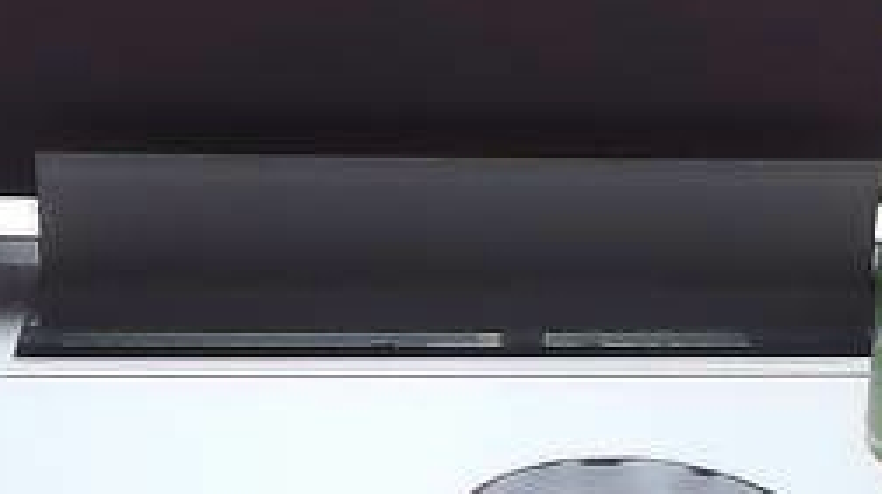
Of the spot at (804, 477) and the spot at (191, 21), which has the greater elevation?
spot at (191, 21)
